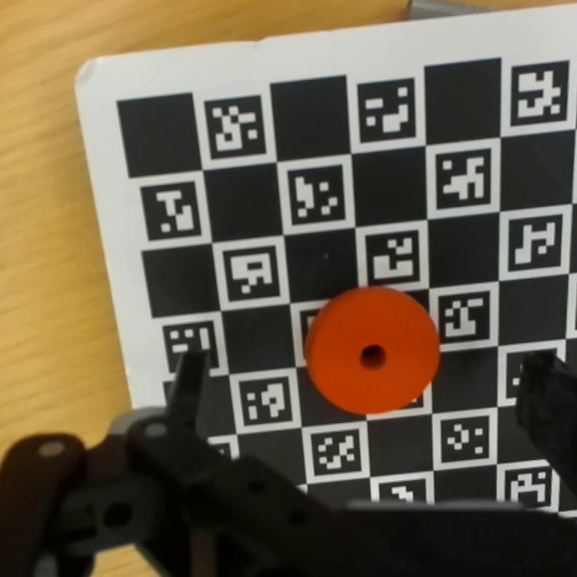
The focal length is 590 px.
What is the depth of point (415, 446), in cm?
18.3
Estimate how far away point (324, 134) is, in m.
0.16
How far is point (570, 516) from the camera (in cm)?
19.1
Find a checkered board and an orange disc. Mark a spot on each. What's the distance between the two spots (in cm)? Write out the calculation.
Checkered board: pixel (500, 163), depth ≈ 15.9 cm
Orange disc: pixel (372, 339), depth ≈ 16.2 cm
Offset across the image ≈ 5.9 cm
Depth offset = 16.2 - 15.9 = 0.3 cm
Distance = sqrt(offset across the image^2 + depth offset^2) = sqrt(5.9^2 + 0.3^2) = 5.9 cm
